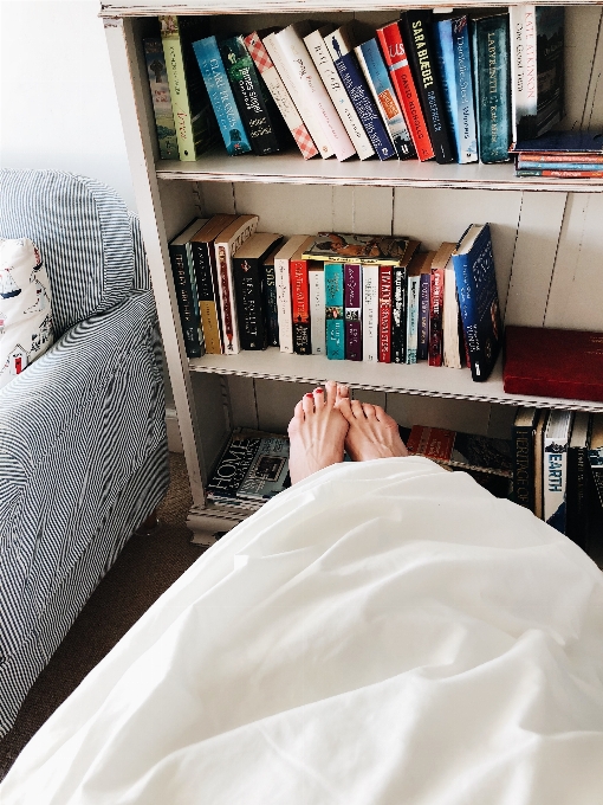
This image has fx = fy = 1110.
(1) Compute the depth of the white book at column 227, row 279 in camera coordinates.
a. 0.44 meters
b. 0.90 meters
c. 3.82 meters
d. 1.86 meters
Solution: d.
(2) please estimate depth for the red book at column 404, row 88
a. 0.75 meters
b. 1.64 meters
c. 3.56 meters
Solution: b.
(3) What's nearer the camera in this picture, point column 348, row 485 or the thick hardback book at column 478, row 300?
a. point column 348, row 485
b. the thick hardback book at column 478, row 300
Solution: a.
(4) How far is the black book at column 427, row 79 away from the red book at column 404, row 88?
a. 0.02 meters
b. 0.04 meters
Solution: b.
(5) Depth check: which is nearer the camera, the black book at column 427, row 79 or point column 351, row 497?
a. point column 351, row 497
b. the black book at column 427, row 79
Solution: a.
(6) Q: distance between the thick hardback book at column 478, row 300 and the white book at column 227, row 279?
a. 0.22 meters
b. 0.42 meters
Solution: b.
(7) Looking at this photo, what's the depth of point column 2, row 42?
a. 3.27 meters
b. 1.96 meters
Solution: b.
